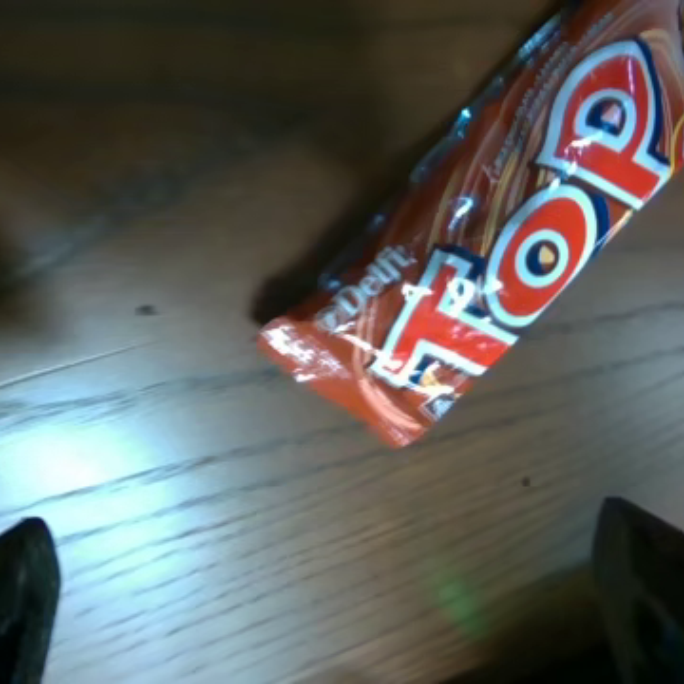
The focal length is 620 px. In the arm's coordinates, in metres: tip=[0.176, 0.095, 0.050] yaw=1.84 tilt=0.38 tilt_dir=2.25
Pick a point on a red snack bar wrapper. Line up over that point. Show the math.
Red snack bar wrapper: pixel (614, 94)
Spot straight below the gripper: (224, 413)
Offset right in the image ≈ 0.085 m
Offset up in the image ≈ 0.074 m
Image right, in the arm's axes = (cos(yaw), sin(yaw)) = (cos(1.84), sin(1.84)) = (-0.266, 0.964)
Image up, in the arm's axes = (-sin(yaw), cos(yaw)) = (-0.964, -0.266)
Move = offset right × image right + offset up × image up = 0.085 × (-0.266, 0.964) + 0.074 × (-0.964, -0.266) = (-0.094, 0.062) m
Goal = tip + move = (0.176, 0.095) + (-0.094, 0.062) = (0.082, 0.157) m
Length of the move = √((-0.094)² + 0.062²) = 0.113 m
Lined up before moving (within 0.02 m)? 0.113 ≥ 0.02, so no
